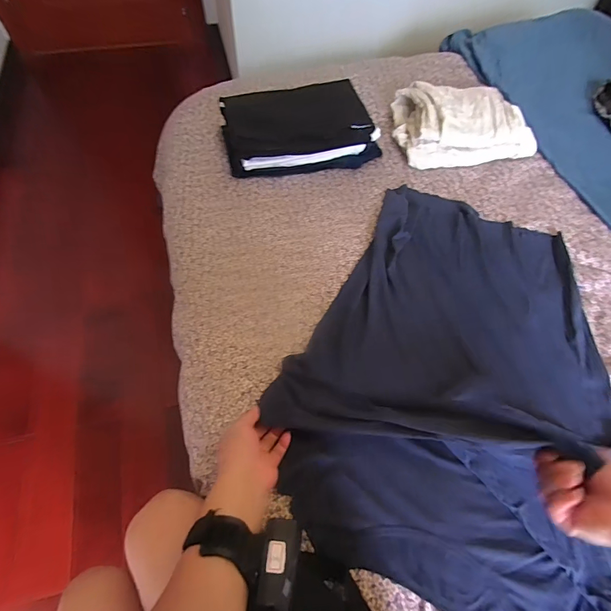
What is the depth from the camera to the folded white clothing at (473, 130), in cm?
81.1
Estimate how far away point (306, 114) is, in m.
0.71
